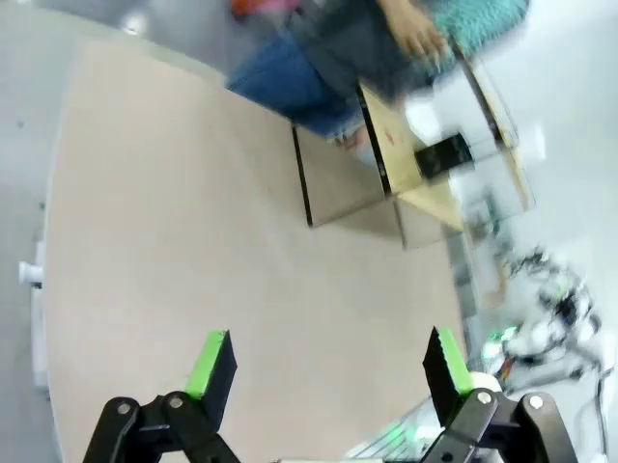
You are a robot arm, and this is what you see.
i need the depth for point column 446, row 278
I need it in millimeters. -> 1113 millimeters or so.
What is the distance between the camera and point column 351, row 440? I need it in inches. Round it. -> I'd say 20 inches.
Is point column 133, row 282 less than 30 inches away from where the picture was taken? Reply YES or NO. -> YES
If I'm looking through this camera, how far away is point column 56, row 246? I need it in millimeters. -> I'd estimate 272 millimeters.
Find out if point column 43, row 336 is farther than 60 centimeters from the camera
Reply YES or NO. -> NO
